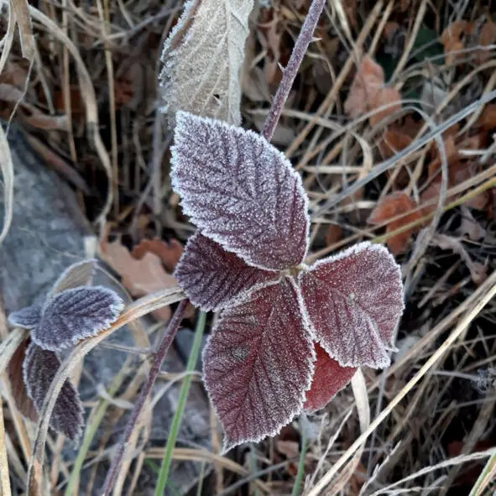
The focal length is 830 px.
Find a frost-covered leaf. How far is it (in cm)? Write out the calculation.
Position in the image: (258, 364)
Edges: (242, 441), (282, 280)
Size in pixels = sqrt((282 - 242)^2 + (441 - 280)^2) = 166 px
Physical size ≈ 5.6 cm
Distance from the camera = focal length * physical size / size in pixels = 830 * 5.6 / 166 = 28.0 cm
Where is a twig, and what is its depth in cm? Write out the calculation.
Position in the image: (144, 392)
Edges: (104, 494), (185, 300)
Size in pixels = sqrt((185 - 104)^2 + (494 - 300)^2) = 210 px
Physical size ≈ 7.6 cm
Distance from the camera = focal length * physical size / size in pixels = 830 * 7.6 / 210 = 30.0 cm
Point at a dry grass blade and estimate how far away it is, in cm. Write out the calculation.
Position in the image: (363, 427)
Edges: (338, 493), (360, 370)
Size in pixels = sqrt((360 - 338)^2 + (493 - 370)^2) = 125 px
Physical size ≈ 4.8 cm
Distance from the camera = focal length * physical size / size in pixels = 830 * 4.8 / 125 = 31.9 cm
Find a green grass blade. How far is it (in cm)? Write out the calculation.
Position in the image: (180, 407)
Edges: (157, 494), (204, 313)
Size in pixels = sqrt((204 - 157)^2 + (494 - 313)^2) = 187 px
Physical size ≈ 7.8 cm
Distance from the camera = focal length * physical size / size in pixels = 830 * 7.8 / 187 = 34.6 cm
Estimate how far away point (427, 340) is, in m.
0.358
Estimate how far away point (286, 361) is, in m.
0.279
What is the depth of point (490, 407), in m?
0.360
